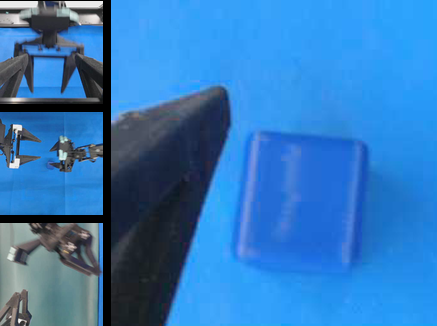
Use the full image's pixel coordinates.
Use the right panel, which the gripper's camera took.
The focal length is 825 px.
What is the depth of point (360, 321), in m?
0.29
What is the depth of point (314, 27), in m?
0.31
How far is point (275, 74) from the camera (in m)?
0.31
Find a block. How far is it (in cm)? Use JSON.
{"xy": [301, 200], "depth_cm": 25.8}
